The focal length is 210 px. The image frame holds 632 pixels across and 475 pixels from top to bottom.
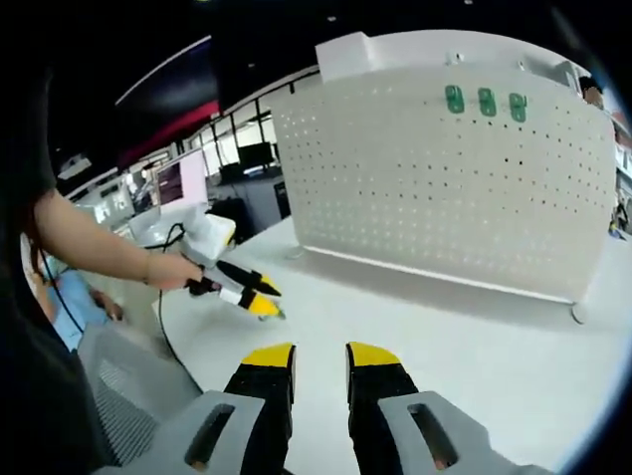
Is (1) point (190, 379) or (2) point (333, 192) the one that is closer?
(1) point (190, 379)

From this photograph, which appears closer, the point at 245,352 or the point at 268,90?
the point at 245,352

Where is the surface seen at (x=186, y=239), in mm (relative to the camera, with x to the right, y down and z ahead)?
(-183, 1, 259)

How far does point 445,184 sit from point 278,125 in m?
0.359

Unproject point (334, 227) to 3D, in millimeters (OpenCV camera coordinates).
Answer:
(41, -21, 454)

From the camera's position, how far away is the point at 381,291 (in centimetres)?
35.3

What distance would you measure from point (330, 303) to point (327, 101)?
36.4 cm

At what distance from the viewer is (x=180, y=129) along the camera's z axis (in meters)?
0.543

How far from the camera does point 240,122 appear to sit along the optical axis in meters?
4.437

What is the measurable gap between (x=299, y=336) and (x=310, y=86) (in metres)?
4.048

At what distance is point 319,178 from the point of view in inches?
16.55

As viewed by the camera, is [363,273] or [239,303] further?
[363,273]

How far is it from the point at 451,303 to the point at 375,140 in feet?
0.981

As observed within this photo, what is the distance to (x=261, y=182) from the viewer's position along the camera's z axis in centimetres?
226.3

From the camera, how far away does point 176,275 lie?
0.854 feet

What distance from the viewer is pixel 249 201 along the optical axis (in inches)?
98.40

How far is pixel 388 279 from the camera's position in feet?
1.243

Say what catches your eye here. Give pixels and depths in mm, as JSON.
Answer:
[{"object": "plate", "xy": [446, 188], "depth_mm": 280}]
